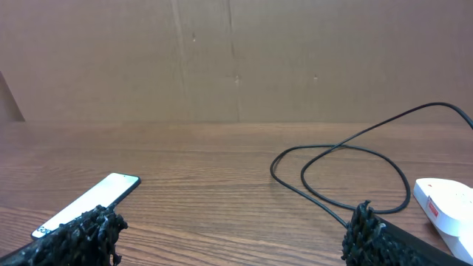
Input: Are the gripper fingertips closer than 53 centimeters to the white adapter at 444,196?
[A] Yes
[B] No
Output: A
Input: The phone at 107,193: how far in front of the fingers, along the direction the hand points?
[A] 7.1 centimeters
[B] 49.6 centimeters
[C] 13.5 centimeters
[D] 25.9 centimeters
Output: D
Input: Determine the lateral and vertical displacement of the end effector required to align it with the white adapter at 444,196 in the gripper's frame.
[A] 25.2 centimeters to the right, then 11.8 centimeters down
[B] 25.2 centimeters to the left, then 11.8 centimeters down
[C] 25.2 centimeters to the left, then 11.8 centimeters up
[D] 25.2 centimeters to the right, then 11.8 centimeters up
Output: A
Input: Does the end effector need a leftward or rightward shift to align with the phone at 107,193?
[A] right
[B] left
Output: B
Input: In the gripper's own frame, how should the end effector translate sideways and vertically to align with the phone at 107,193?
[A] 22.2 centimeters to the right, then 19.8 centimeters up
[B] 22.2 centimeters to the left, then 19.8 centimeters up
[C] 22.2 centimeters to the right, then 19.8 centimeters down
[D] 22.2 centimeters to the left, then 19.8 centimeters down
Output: D
